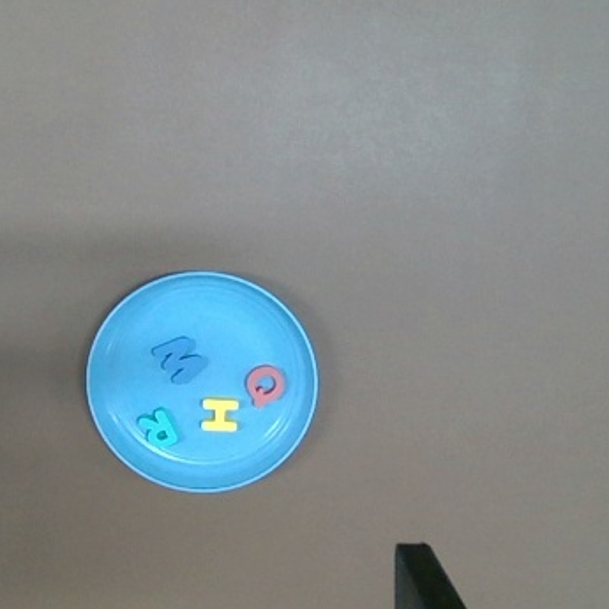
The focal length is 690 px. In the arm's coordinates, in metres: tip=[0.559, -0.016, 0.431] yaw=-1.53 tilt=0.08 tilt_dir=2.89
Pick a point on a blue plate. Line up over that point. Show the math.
Blue plate: pixel (203, 375)
Where the gripper would land: (233, 283)
Offset right in the image ≈ -0.026 m
Offset up in the image ≈ -0.082 m
Image right, in the arm's axes = (cos(yaw), sin(yaw)) = (cos(-1.53), sin(-1.53)) = (0.041, -0.999)
Image up, in the arm's axes = (-sin(yaw), cos(yaw)) = (0.999, 0.041)
Move = offset right · image right + offset up · image up = -0.026 · (0.041, -0.999) + (-0.082) · (0.999, 0.041) = (-0.083, 0.023) m
New position = tip + move = (0.559, -0.016) + (-0.083, 0.023) = (0.476, 0.007) m
Length of the move = √((-0.083)² + 0.023²) = 0.086 m
Lined up to begin with (within 0.02 m)? 0.086 ≥ 0.02, so no
